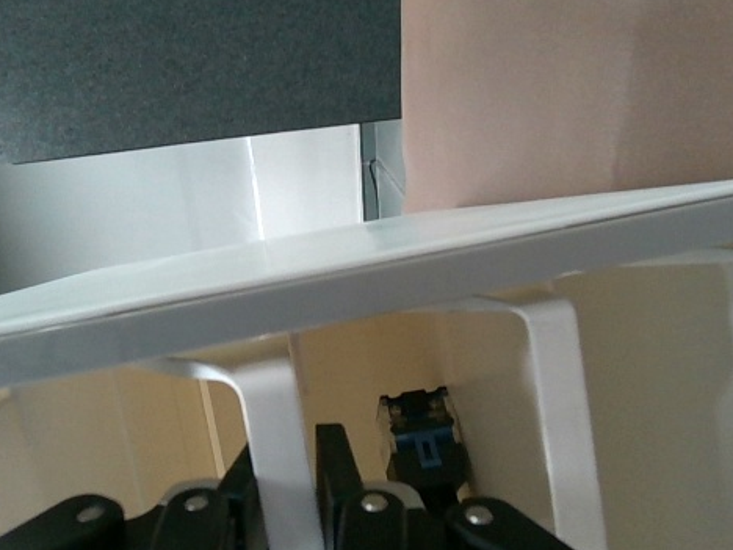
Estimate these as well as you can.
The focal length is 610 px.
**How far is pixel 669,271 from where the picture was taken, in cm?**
About 19.6 cm.

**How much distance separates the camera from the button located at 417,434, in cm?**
About 25.2 cm.

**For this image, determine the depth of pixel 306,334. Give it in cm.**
About 26.2 cm.

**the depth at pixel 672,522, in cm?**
About 22.4 cm.

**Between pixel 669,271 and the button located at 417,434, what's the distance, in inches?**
About 4.5 in.

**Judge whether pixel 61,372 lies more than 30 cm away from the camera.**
No.

